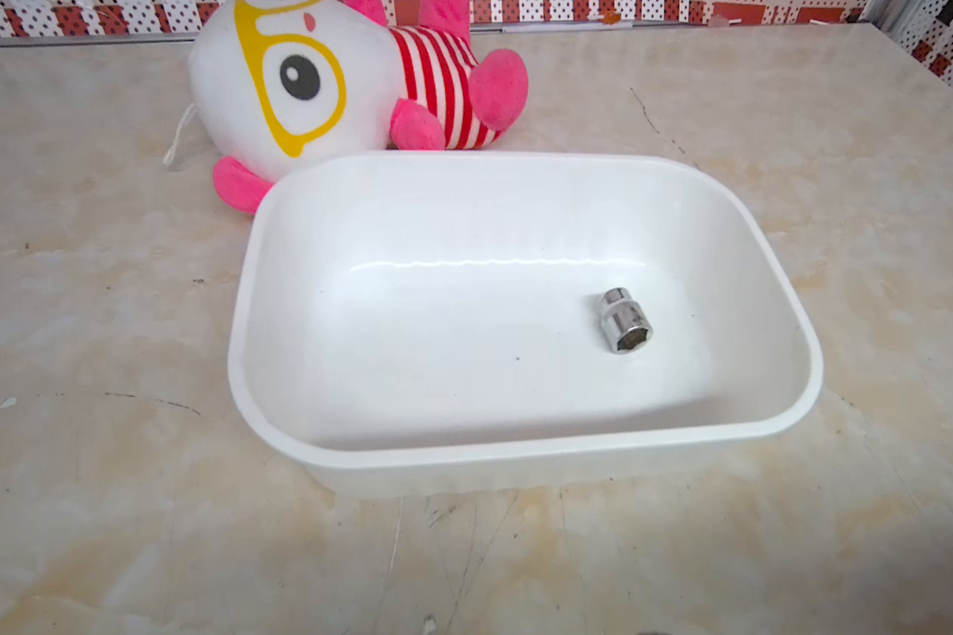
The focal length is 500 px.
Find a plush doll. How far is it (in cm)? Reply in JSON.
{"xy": [313, 85], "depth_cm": 27.5}
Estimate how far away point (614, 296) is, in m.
0.28
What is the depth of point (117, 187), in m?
0.32
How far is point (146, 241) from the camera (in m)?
0.30
